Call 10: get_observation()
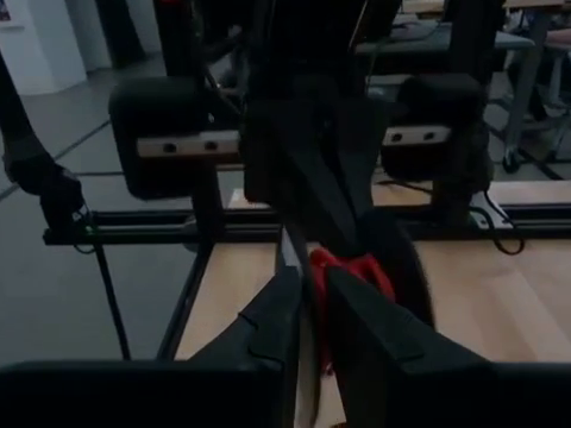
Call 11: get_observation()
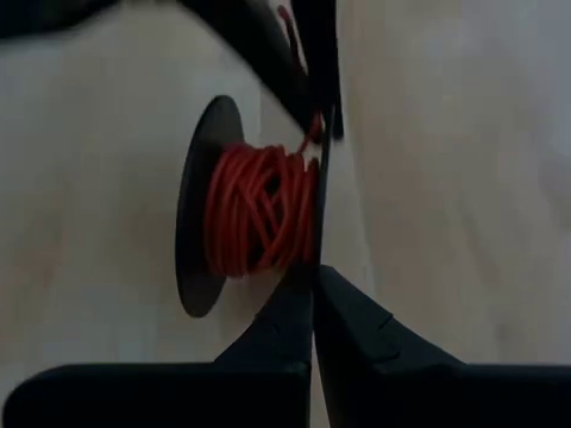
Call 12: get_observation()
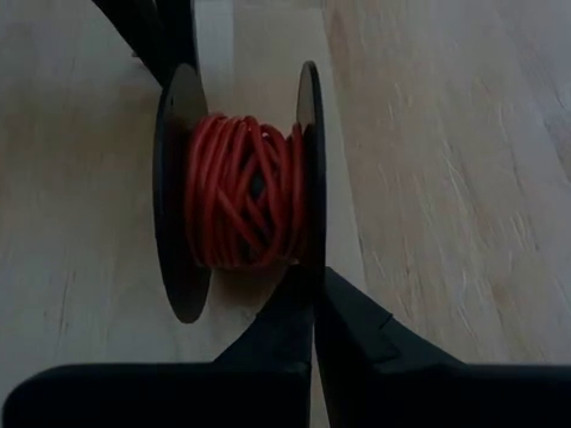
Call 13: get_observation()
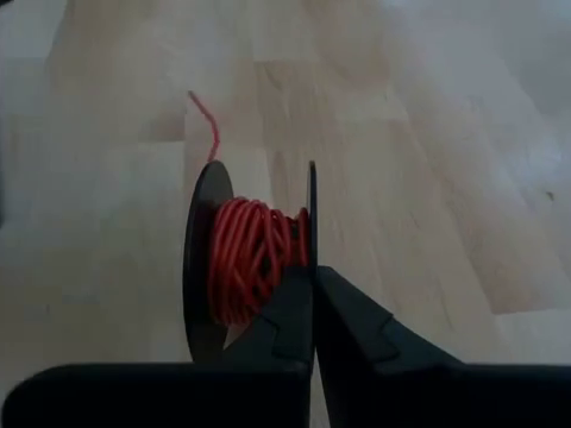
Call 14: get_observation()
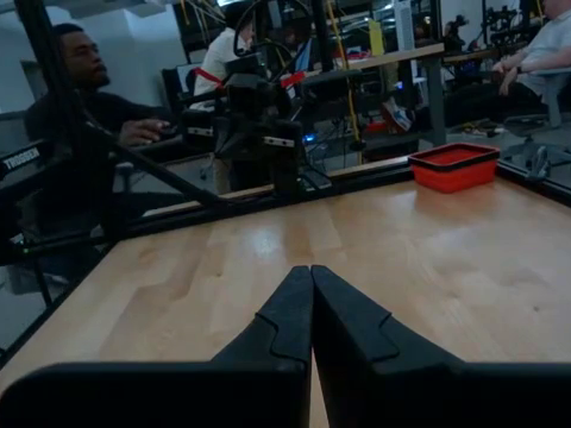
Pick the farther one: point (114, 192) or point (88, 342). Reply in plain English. It would be point (114, 192).
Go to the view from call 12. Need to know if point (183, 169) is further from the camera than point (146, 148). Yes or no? No.
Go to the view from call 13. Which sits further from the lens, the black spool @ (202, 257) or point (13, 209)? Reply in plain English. Point (13, 209) is further away.
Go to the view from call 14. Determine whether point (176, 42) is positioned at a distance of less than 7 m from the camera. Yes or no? Yes.
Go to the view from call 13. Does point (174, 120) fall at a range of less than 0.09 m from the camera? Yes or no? No.
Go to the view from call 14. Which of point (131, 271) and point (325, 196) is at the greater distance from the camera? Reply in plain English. point (325, 196)
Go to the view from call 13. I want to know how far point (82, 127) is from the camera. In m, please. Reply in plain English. 0.204 m.
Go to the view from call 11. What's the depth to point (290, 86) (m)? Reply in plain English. Roughly 0.125 m.
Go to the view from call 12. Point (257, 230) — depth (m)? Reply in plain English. About 0.096 m.
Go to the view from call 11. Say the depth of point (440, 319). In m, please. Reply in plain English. It's roughly 0.147 m from the lens.
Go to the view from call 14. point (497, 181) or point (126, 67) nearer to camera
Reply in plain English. point (497, 181)
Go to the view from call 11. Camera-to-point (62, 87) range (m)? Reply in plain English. Close to 0.201 m.
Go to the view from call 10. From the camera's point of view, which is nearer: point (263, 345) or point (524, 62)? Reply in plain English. Point (263, 345), I think.
